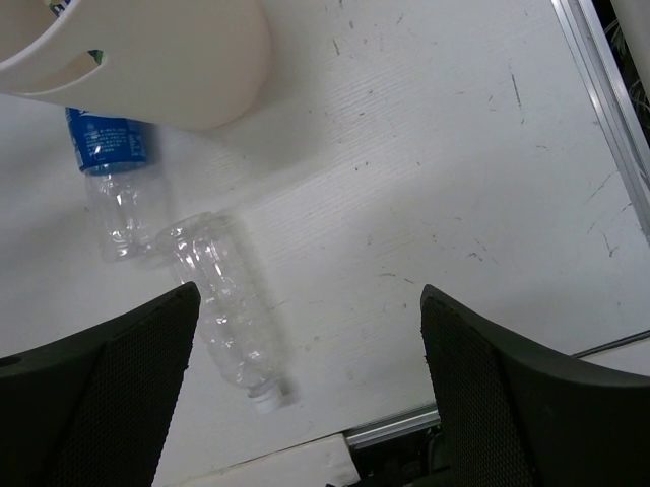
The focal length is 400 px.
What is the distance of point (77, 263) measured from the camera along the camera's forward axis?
0.47m

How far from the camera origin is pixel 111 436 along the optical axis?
90mm

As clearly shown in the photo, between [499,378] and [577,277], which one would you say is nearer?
[499,378]

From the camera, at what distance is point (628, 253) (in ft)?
1.20

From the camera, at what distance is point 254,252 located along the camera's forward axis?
42.8 cm

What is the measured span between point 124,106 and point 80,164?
163mm

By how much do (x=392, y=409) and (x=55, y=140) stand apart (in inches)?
19.05

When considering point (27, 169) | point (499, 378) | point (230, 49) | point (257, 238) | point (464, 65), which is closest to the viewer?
point (499, 378)

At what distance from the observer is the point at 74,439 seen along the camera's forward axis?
0.08m

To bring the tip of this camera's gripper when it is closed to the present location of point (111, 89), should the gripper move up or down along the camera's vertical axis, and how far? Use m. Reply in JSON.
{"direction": "up", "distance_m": 0.112}

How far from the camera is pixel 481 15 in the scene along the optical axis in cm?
36.1

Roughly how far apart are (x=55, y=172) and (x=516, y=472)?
21.00 inches

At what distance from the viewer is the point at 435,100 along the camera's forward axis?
1.238ft

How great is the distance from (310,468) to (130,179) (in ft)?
1.25

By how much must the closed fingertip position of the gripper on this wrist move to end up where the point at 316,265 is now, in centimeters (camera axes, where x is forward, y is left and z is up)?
(26.9, 0.3, 0.0)

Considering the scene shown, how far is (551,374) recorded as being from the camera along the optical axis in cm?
6.9

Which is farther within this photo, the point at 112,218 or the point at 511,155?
the point at 112,218

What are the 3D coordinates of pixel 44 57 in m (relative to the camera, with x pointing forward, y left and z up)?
(0.180, 0.129, 0.088)

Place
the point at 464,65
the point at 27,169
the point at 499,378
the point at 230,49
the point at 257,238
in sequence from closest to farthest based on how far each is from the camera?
1. the point at 499,378
2. the point at 230,49
3. the point at 464,65
4. the point at 257,238
5. the point at 27,169

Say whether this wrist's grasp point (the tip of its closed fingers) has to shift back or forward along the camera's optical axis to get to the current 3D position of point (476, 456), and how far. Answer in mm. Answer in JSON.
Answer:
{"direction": "back", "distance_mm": 58}

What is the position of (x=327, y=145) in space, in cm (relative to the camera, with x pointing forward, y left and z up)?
(40.1, -0.2, 10.5)

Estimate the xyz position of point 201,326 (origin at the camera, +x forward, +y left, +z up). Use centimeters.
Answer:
(43.9, 13.7, -8.5)

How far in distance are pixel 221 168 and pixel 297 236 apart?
4.26 inches

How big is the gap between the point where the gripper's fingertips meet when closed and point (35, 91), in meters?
0.18

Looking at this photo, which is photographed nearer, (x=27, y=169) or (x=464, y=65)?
(x=464, y=65)

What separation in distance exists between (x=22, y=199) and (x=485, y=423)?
55.8cm

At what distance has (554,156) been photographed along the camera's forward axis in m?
0.37
